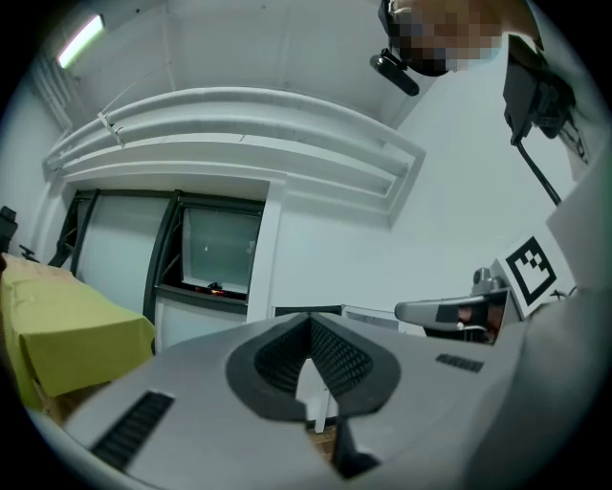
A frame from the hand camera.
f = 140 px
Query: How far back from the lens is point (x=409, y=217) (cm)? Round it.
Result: 97 centimeters
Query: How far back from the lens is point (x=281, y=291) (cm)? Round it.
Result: 81 centimeters
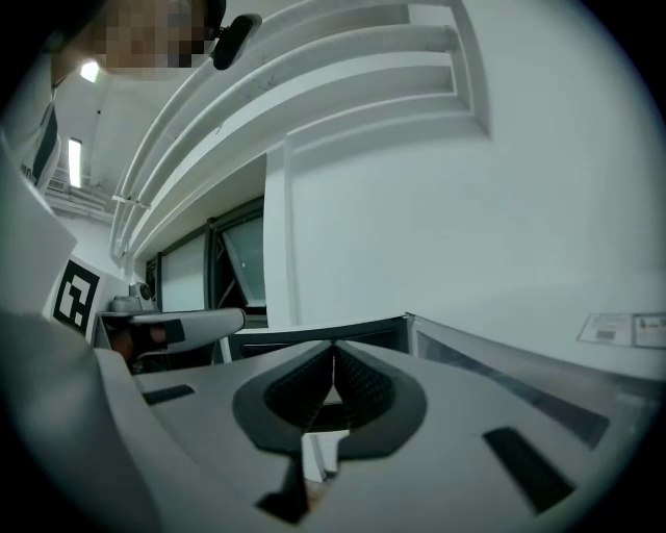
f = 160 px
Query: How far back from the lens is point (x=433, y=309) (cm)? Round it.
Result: 43 centimeters
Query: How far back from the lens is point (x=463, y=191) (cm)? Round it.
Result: 45 centimeters
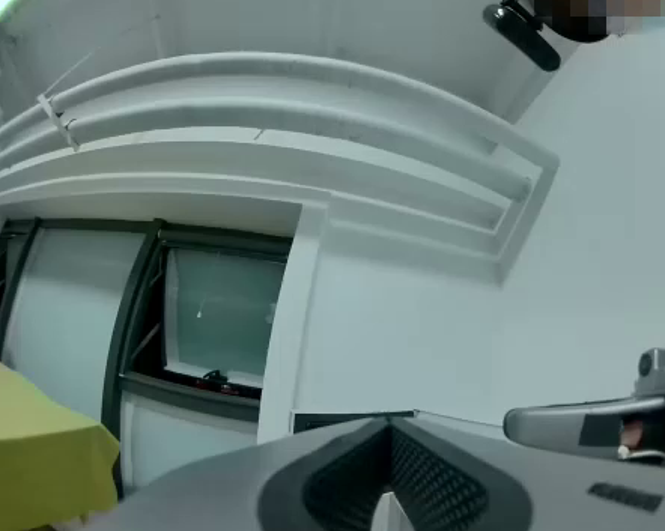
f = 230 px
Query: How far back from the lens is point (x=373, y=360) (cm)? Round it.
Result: 79 centimeters
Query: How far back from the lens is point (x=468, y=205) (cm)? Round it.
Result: 115 centimeters
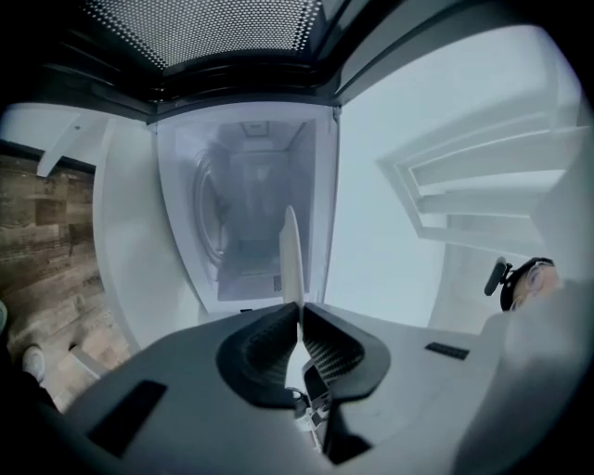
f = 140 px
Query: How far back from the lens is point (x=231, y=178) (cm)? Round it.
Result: 34 centimeters
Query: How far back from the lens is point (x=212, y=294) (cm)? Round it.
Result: 20 centimeters
